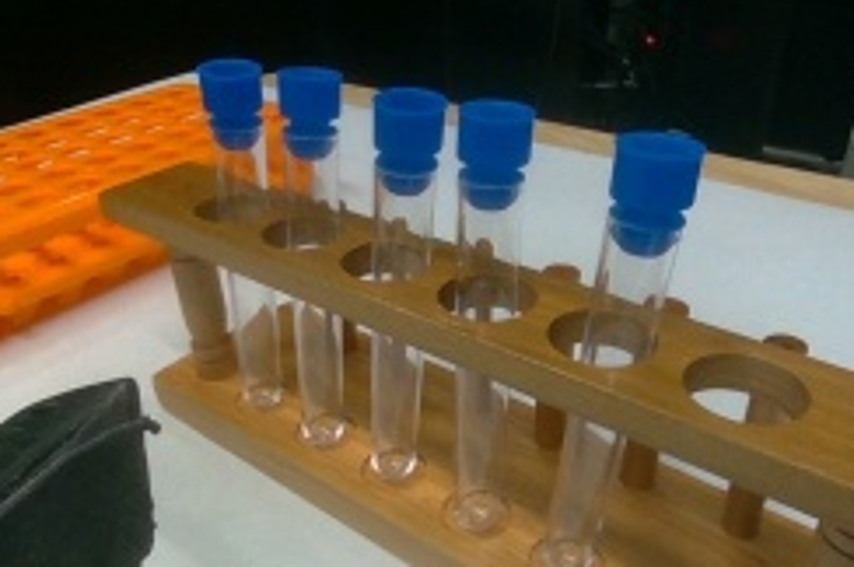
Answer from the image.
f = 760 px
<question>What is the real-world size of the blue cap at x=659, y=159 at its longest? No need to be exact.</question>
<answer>2 cm</answer>
